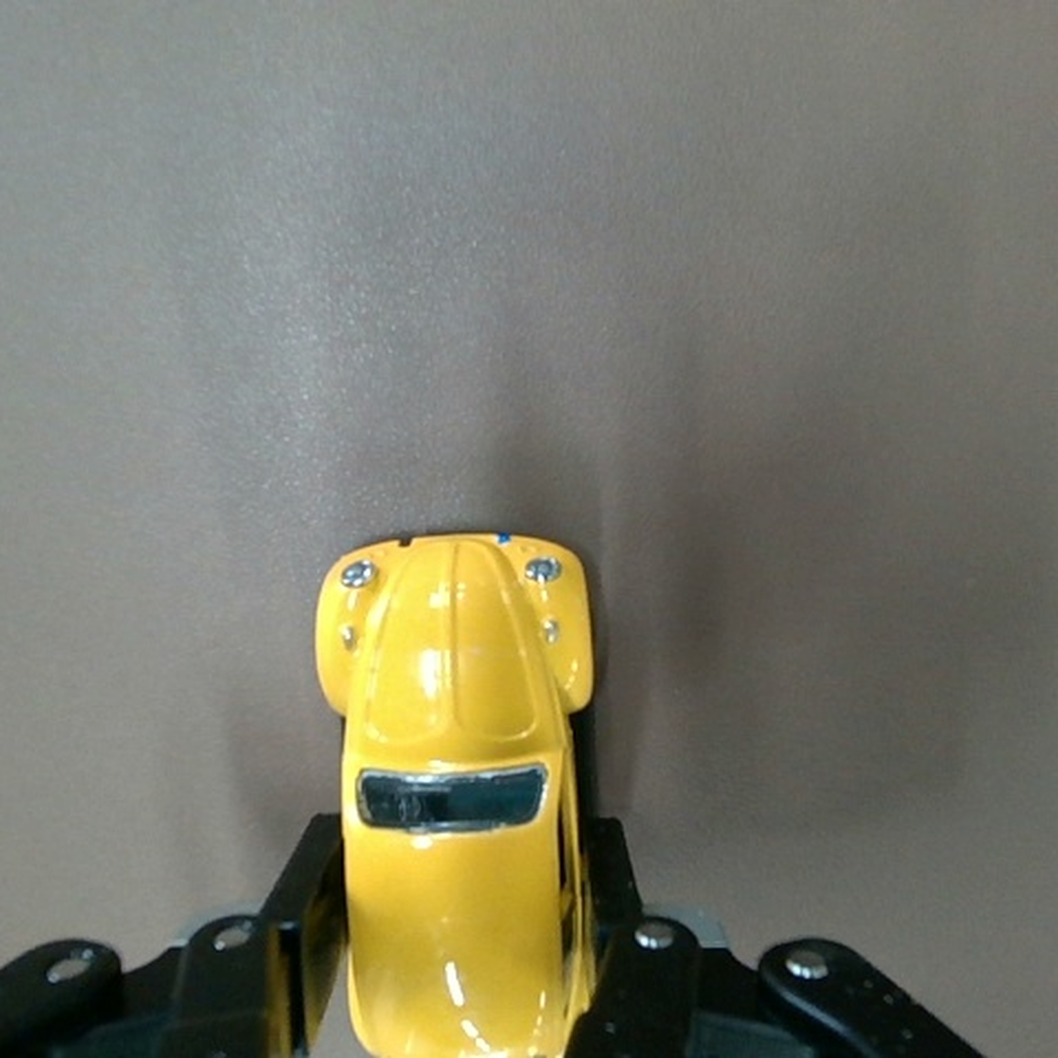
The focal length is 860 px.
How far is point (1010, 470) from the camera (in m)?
0.149
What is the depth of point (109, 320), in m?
0.149
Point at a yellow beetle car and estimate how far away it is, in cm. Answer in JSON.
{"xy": [455, 660], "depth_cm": 13.5}
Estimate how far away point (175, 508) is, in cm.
15.4
